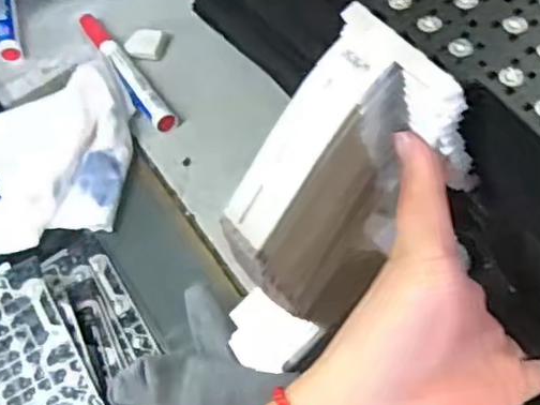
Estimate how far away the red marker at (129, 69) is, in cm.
52.1
